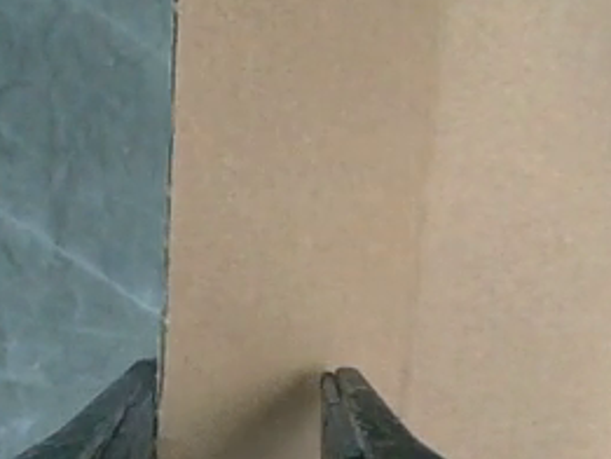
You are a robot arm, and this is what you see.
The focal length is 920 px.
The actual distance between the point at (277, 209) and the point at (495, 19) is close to 2.0 in.
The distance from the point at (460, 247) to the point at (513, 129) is 0.9 in.
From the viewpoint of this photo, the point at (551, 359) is 7.0 in away.
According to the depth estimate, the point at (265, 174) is 6.0 in from the camera.
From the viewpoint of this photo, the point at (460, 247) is 6.7 in away.
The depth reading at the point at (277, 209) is 6.1 in.
